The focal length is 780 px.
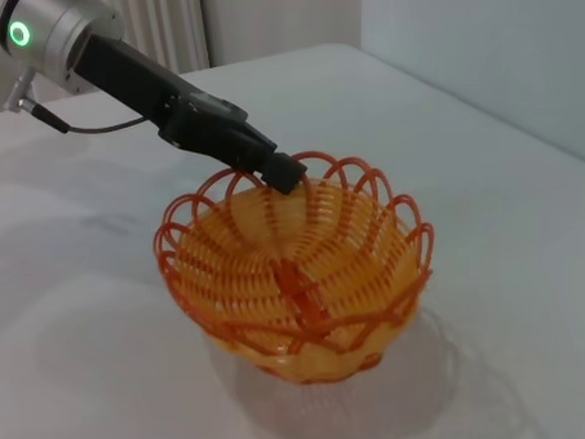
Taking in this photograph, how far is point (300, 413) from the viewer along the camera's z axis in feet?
1.27

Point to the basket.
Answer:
[295, 265]

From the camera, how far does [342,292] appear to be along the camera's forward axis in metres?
0.43

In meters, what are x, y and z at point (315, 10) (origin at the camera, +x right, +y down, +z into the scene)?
(0.042, -0.376, 1.422)

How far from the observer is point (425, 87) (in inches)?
30.06

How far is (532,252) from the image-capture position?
1.631 feet

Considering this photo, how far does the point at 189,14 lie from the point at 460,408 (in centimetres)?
172.3

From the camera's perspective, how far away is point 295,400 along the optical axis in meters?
0.39

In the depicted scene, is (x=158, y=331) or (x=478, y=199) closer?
(x=158, y=331)

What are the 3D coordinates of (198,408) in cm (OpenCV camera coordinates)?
(-4.8, 9.6, 39.4)

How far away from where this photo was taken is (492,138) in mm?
649

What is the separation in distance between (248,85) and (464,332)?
0.44 m

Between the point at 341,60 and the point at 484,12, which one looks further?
the point at 341,60

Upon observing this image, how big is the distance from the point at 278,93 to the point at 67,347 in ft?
1.32

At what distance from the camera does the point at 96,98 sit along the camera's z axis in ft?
2.62

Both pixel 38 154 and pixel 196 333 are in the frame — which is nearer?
pixel 196 333

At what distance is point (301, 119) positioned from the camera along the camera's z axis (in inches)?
28.17

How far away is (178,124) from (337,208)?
0.10 meters
